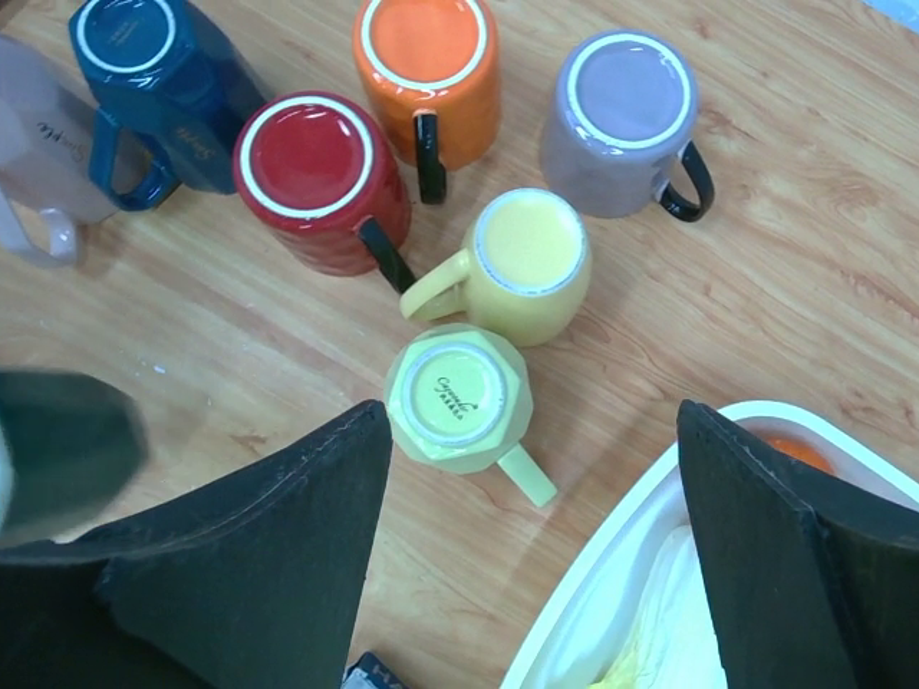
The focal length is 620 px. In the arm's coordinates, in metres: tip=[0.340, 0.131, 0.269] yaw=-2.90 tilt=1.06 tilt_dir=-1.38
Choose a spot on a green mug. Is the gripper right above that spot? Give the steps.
Green mug: pixel (457, 394)
Spot straight below the gripper: (500, 435)
Error right in the picture ~ -0.021 m
Error up in the picture ~ 0.020 m
Picture right, in the arm's axes = (cos(yaw), sin(yaw)) = (cos(-2.90), sin(-2.90)) = (-0.971, -0.239)
Picture up, in the arm's axes = (-sin(yaw), cos(yaw)) = (0.239, -0.971)
Move = error right * picture right + error up * picture up = -0.021 * (-0.971, -0.239) + 0.020 * (0.239, -0.971) = (0.025, -0.014) m
Goal = tip + move = (0.340, 0.131) + (0.025, -0.014) = (0.365, 0.117) m
Distance to move = sqrt(0.025**2 + (-0.014)**2) = 0.029 m
Lined up (within 0.02 m)? 0.029 >= 0.02, so no
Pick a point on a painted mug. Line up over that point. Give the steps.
Painted mug: pixel (626, 99)
Spot straight below the gripper: (500, 435)
Error right in the picture ~ 0.070 m
Error up in the picture ~ 0.187 m
Picture right, in the arm's axes = (cos(yaw), sin(yaw)) = (cos(-2.90), sin(-2.90)) = (-0.971, -0.239)
Picture up, in the arm's axes = (-sin(yaw), cos(yaw)) = (0.239, -0.971)
Move = error right * picture right + error up * picture up = 0.070 * (-0.971, -0.239) + 0.187 * (0.239, -0.971) = (-0.023, -0.198) m
Goal = tip + move = (0.340, 0.131) + (-0.023, -0.198) = (0.317, -0.067) m
Distance to move = sqrt((-0.023)**2 + (-0.198)**2) = 0.199 m
Lined up to begin with (within 0.02 m)? 0.199 >= 0.02, so no
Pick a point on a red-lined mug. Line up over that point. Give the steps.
Red-lined mug: pixel (318, 175)
Spot straight below the gripper: (500, 435)
Error right in the picture ~ -0.098 m
Error up in the picture ~ 0.137 m
Picture right, in the arm's axes = (cos(yaw), sin(yaw)) = (cos(-2.90), sin(-2.90)) = (-0.971, -0.239)
Picture up, in the arm's axes = (-sin(yaw), cos(yaw)) = (0.239, -0.971)
Move = error right * picture right + error up * picture up = -0.098 * (-0.971, -0.239) + 0.137 * (0.239, -0.971) = (0.128, -0.110) m
Goal = tip + move = (0.340, 0.131) + (0.128, -0.110) = (0.468, 0.021) m
Distance to move = sqrt(0.128**2 + (-0.110)**2) = 0.169 m
Lined up to begin with (within 0.02 m)? 0.169 >= 0.02, so no
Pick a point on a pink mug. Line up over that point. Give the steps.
Pink mug: pixel (13, 118)
Spot straight below the gripper: (500, 435)
Error right in the picture ~ -0.247 m
Error up in the picture ~ 0.159 m
Picture right, in the arm's axes = (cos(yaw), sin(yaw)) = (cos(-2.90), sin(-2.90)) = (-0.971, -0.239)
Picture up, in the arm's axes = (-sin(yaw), cos(yaw)) = (0.239, -0.971)
Move = error right * picture right + error up * picture up = -0.247 * (-0.971, -0.239) + 0.159 * (0.239, -0.971) = (0.278, -0.095) m
Goal = tip + move = (0.340, 0.131) + (0.278, -0.095) = (0.618, 0.036) m
Distance to move = sqrt(0.278**2 + (-0.095)**2) = 0.294 m
Lined up to begin with (within 0.02 m)? 0.294 >= 0.02, so no
